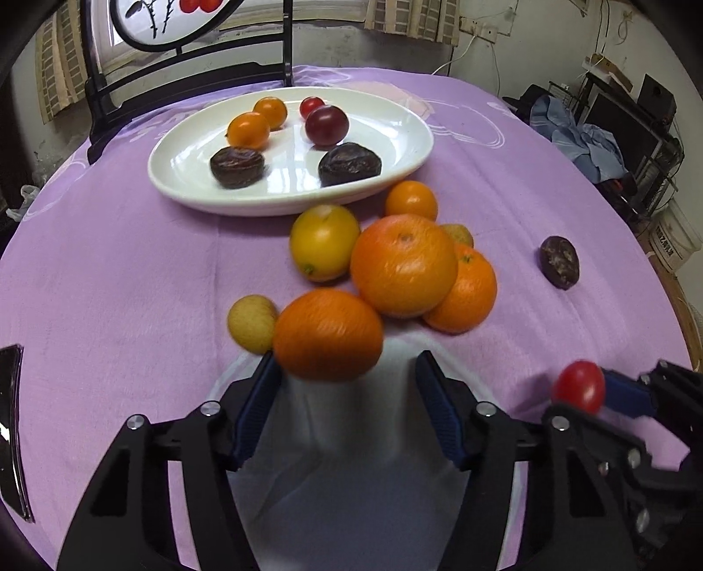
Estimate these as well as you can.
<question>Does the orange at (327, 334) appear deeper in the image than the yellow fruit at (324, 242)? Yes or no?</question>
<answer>No</answer>
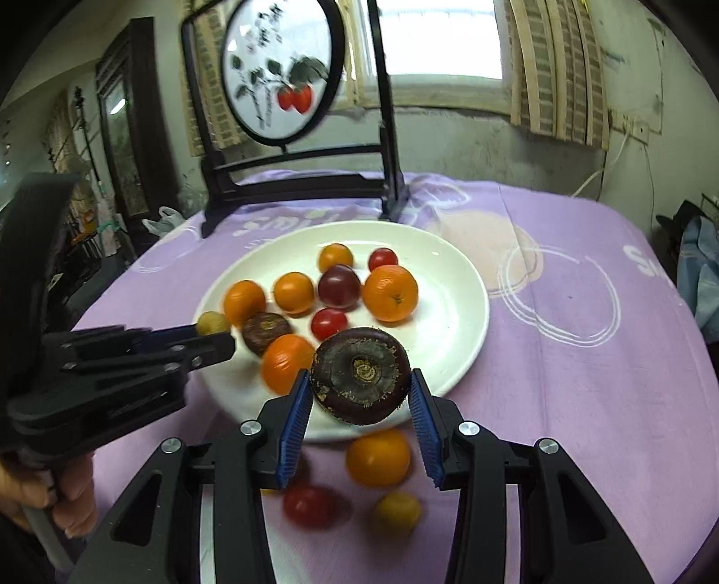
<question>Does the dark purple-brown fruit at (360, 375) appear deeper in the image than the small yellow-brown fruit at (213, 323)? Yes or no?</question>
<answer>No</answer>
